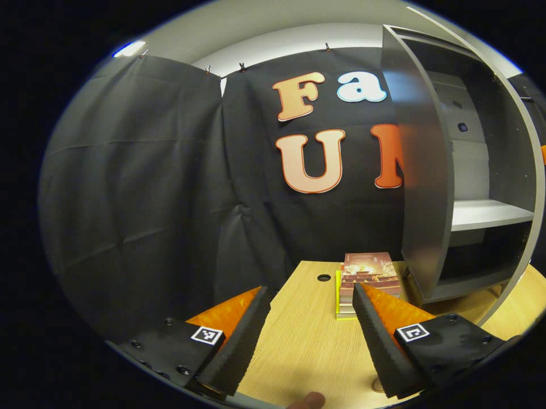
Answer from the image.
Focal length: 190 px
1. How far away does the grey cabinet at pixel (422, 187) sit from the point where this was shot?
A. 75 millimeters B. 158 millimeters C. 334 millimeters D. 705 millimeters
C.
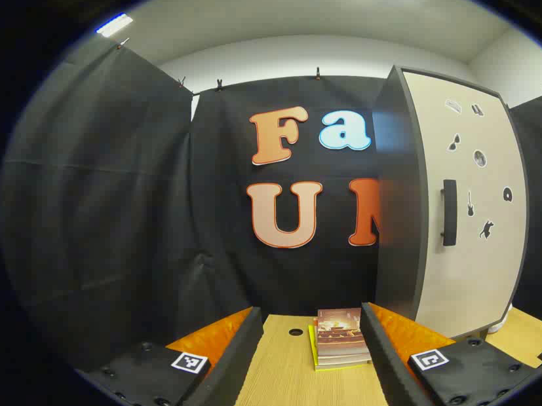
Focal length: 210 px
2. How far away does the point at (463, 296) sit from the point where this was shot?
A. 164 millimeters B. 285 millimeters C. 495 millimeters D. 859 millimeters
B.
